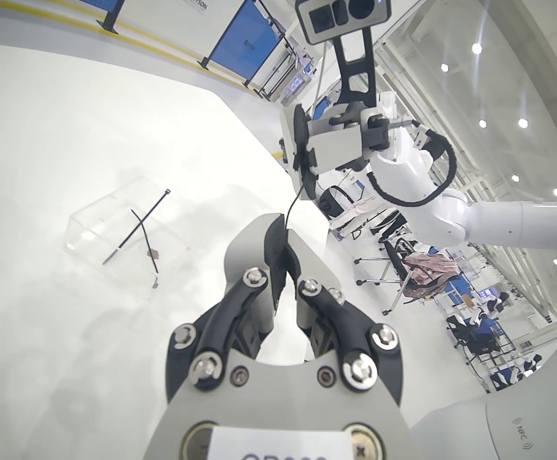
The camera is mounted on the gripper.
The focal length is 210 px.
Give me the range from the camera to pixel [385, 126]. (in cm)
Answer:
The depth is 13.8 cm.
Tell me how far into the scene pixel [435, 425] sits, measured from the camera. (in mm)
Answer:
That's 302 mm.
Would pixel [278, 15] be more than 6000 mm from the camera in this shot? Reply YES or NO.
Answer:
NO
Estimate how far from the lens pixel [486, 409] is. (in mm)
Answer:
I'd estimate 263 mm.
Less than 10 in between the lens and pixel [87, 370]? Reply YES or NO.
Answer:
YES
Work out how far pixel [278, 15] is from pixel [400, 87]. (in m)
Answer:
Close to 2.697 m.
